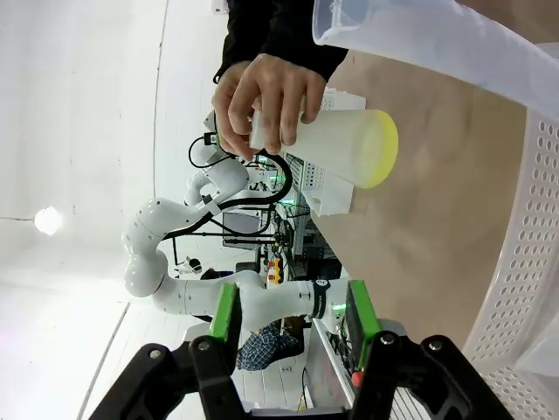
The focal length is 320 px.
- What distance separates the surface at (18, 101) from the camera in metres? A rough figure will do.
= 3.2
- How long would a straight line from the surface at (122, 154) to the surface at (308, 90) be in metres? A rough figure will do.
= 4.3
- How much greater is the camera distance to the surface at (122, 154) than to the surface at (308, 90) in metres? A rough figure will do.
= 3.6
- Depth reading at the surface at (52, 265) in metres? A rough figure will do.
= 4.0
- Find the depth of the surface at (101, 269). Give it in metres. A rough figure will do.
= 4.2
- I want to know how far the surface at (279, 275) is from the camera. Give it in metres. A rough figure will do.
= 2.1
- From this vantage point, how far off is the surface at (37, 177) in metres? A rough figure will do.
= 3.7
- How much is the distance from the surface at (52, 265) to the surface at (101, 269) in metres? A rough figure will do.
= 0.9
